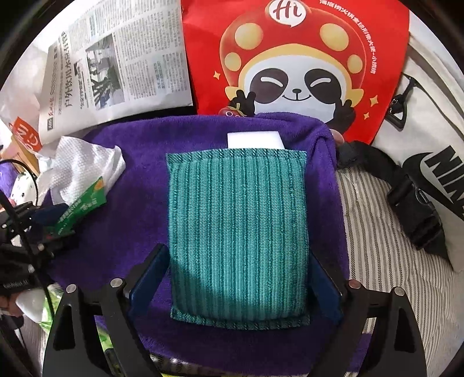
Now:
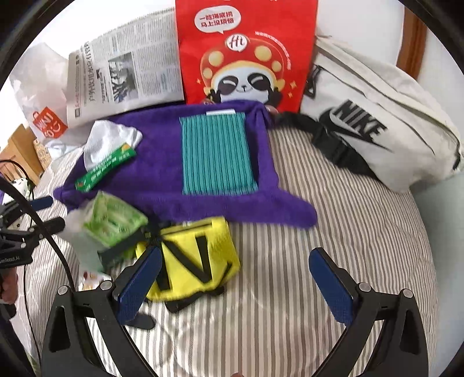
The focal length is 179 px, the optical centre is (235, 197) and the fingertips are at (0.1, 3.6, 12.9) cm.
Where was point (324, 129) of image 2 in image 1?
[411, 184]
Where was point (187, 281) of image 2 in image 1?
out of view
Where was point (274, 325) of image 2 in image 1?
out of view
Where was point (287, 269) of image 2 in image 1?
out of view
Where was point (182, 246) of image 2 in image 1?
out of view
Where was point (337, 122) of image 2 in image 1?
[429, 177]
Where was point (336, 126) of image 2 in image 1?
[426, 183]
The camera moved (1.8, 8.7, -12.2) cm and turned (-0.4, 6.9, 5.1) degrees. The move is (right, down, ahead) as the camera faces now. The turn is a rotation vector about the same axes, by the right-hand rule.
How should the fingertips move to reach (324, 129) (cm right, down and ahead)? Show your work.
In image 1: (411, 184)
Lens distortion: too large to triangulate
Estimated depth ≈ 26.1 cm
Right of the camera ≈ 15.0 cm
Down from the camera ≈ -11.6 cm
Offset = (right, down, depth) - fingertips = (15.0, -11.6, 26.1) - (0.1, 3.6, 12.9) = (14.9, -15.2, 13.2) cm
Is that point where the fingertips would close? no
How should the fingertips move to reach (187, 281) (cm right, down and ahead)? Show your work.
In image 1: out of view, so can't triangulate
Estimated depth ≈ 15.4 cm
Right of the camera ≈ -4.7 cm
Down from the camera ≈ 8.1 cm
Offset = (right, down, depth) - fingertips = (-4.7, 8.1, 15.4) - (0.1, 3.6, 12.9) = (-4.8, 4.5, 2.5) cm
Is that point where the fingertips would close? no
